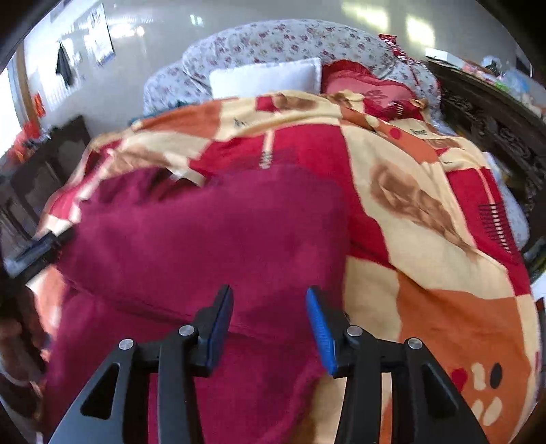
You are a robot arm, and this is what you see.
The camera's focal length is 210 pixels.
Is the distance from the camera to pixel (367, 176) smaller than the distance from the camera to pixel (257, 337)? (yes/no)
No
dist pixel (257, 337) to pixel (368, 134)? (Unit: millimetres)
Approx. 346 mm
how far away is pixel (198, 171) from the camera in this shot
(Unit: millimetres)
Approx. 276 mm
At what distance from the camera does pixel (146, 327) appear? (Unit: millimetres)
Approx. 159 mm
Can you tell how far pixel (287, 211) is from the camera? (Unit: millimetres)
Approx. 169 mm
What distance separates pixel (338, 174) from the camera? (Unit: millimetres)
Approx. 260 mm
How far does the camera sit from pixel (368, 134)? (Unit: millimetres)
Approx. 300 mm
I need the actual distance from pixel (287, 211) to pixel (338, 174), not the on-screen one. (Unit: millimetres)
Approx. 134 mm
